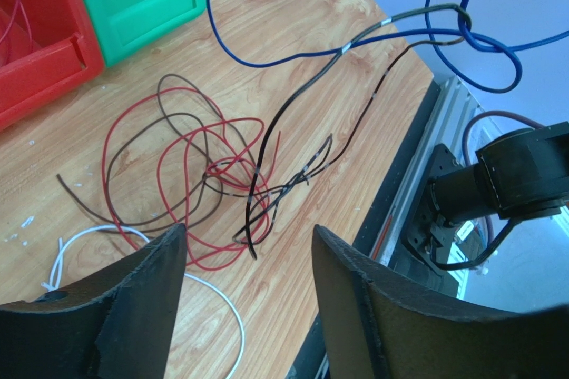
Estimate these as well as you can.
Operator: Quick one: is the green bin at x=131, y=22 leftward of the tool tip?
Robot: Yes
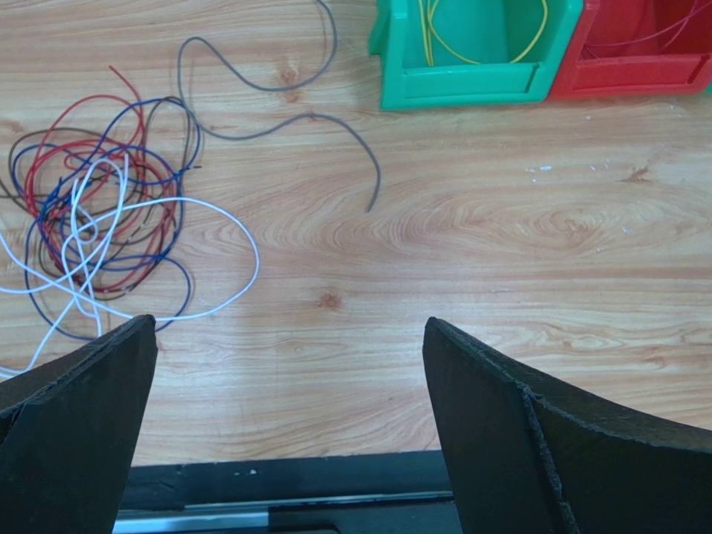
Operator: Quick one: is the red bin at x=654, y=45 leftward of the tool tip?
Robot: No
